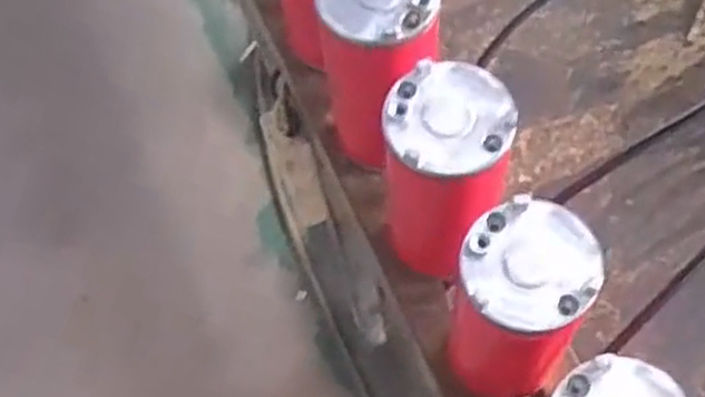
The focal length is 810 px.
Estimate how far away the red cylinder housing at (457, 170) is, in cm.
53.1
